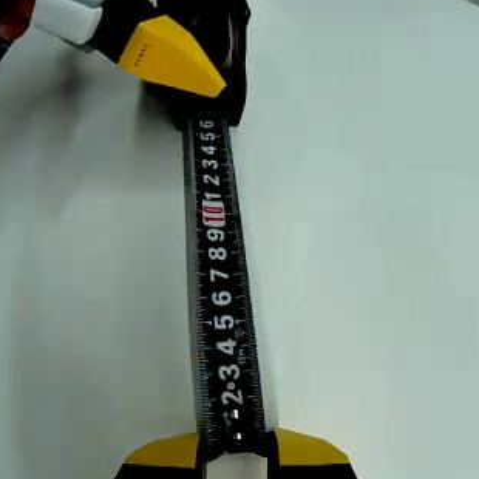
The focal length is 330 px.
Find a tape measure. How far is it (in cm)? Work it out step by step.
Position in the image: (224, 340)
Opposite edges: (191, 288), (248, 282)
Span in the image = √((248 − 191)² + (288 − 282)²) = 57 px
Physical span ≈ 2.2 cm
Distance = focal length × physical span / span in the image = 330 × 2.2 / 57 = 12.7 cm
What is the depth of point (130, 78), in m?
0.20
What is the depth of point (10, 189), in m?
0.17
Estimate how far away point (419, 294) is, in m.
0.15
